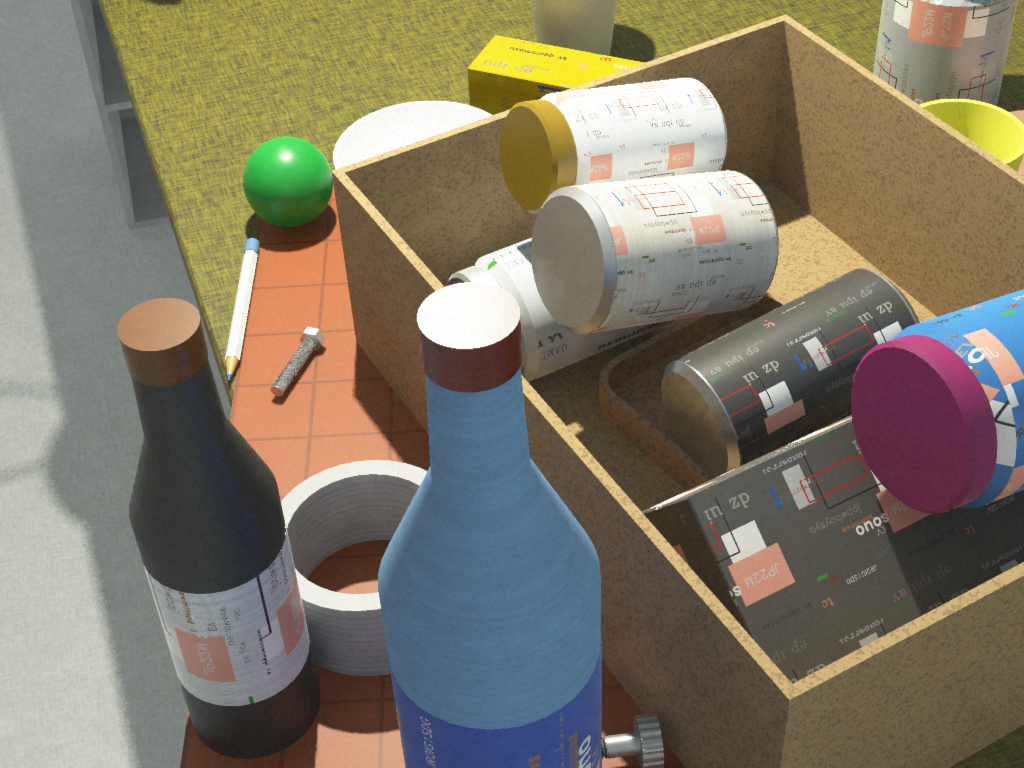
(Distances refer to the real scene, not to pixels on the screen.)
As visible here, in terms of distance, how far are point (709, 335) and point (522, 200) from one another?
147 mm

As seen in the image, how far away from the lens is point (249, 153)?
41.57 inches

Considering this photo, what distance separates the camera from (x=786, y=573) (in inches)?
25.75

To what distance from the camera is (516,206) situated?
90.0 centimetres

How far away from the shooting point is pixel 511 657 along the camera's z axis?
0.50m

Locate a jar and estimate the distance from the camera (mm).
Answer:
(610, 137), 791 mm

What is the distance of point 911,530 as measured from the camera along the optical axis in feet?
2.21

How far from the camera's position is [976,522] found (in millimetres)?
685

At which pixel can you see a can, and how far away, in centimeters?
[780, 371], 74.8 centimeters

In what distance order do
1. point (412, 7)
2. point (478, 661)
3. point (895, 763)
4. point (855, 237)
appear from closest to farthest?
point (478, 661)
point (895, 763)
point (855, 237)
point (412, 7)

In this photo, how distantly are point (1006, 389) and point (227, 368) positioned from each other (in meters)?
0.45

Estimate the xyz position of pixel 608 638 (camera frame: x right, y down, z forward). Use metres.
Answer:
(0.044, 0.117, 0.709)

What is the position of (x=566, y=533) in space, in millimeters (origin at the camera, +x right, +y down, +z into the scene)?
(18, 49, 505)

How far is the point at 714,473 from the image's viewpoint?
772 mm

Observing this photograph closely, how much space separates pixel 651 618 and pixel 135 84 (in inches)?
26.09

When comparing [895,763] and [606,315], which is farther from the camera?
[606,315]

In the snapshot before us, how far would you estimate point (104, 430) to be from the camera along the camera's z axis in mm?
2067

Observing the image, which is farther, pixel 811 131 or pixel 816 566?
pixel 811 131

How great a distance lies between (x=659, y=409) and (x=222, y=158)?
1.267 ft
